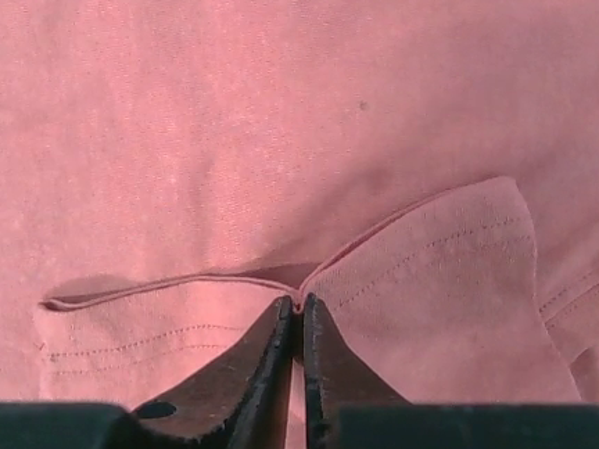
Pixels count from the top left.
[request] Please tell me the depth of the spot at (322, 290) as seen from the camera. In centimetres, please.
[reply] 17.3 cm or so.
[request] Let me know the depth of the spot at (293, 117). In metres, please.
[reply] Somewhere near 0.172 m.
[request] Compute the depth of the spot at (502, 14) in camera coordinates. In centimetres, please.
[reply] About 16.8 cm from the camera.
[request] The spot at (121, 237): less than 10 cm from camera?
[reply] No
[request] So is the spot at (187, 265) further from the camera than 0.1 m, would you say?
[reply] Yes
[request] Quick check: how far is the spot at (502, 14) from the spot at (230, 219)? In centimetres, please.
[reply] approx 10.6 cm
